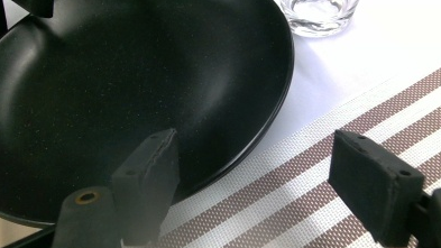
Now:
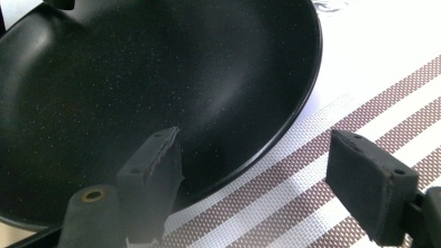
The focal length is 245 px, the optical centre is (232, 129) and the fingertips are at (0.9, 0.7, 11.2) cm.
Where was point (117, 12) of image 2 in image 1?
[109, 20]
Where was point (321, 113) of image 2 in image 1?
[321, 121]
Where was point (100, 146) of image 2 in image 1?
[92, 150]
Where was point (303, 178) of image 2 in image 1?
[299, 185]
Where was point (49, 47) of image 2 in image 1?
[43, 53]
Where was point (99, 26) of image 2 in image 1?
[91, 33]
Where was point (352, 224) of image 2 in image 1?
[344, 230]
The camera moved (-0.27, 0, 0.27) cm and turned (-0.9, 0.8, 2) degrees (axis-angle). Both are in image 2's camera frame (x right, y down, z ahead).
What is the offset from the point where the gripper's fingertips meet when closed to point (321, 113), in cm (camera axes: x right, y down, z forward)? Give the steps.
Same point in image 1: (321, 121)
Lens distortion: small
Corrected for the turn = (321, 121) rotated by (0.9, -0.8, -2) degrees = (317, 114)
Parallax in x = 317 − 321 = -4 px, too small to triangulate
Depth by eye ≈ 16.0 cm
Right of the camera = (x − centre x) × depth / focal length = (321 − 232) × 16.0 / 245 = 5.8 cm
Down from the camera = (y − centre y) × depth / focal length = (113 − 129) × 16.0 / 245 = -1.0 cm
Offset = (right, down, depth) − fingertips = (5.8, -1.0, 16.0) − (0.9, 0.7, 11.2) = (4.9, -1.7, 4.8) cm
Between the fingers? no
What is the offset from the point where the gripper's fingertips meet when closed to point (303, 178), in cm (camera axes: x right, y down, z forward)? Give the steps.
Same point in image 1: (299, 185)
Lens distortion: small
Corrected for the turn = (299, 185) rotated by (0.9, -0.8, -2) degrees = (297, 178)
Parallax in x = 297 − 303 = -6 px, too small to triangulate
Depth by eye ≈ 14.1 cm
Right of the camera = (x − centre x) × depth / focal length = (303 − 232) × 14.1 / 245 = 4.1 cm
Down from the camera = (y − centre y) × depth / focal length = (178 − 129) × 14.1 / 245 = 2.8 cm
Offset = (right, down, depth) − fingertips = (4.1, 2.8, 14.1) − (0.9, 0.7, 11.2) = (3.2, 2.1, 2.9) cm
Between the fingers? no
